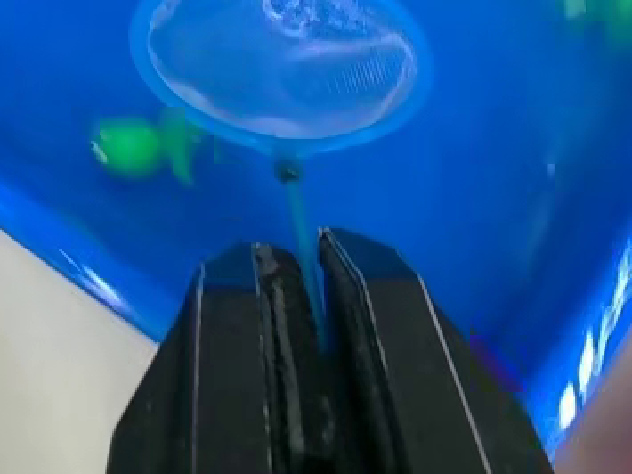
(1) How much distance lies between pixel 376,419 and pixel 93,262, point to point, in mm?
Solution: 103 mm
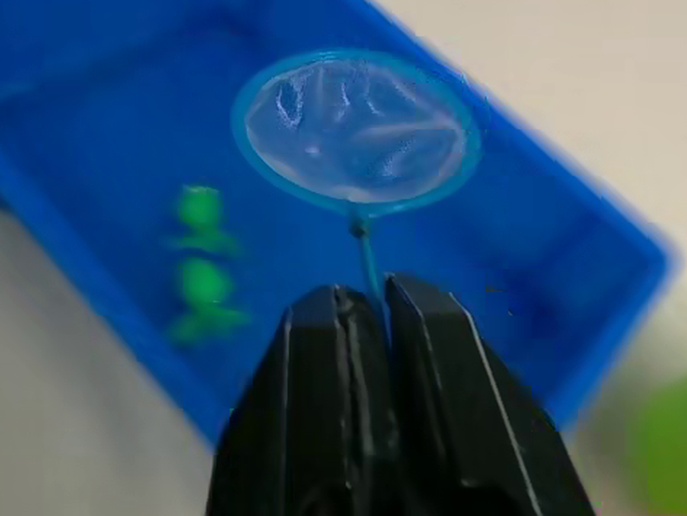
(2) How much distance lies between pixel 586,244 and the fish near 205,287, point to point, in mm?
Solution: 176 mm
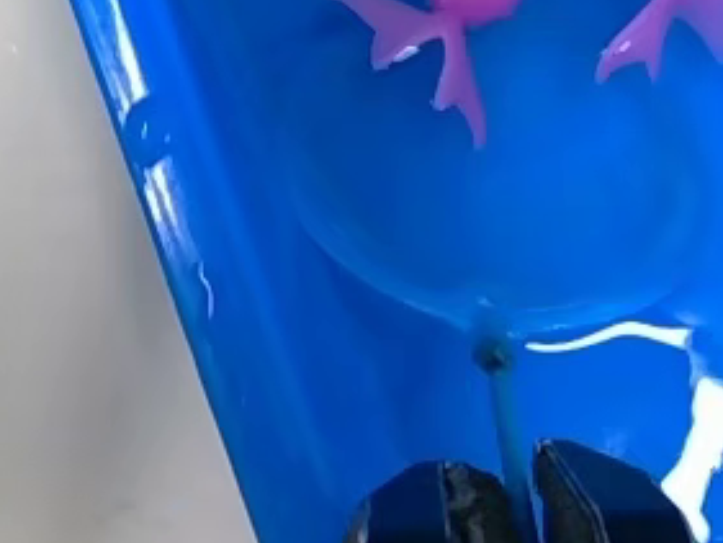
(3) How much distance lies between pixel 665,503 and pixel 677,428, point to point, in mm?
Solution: 94 mm
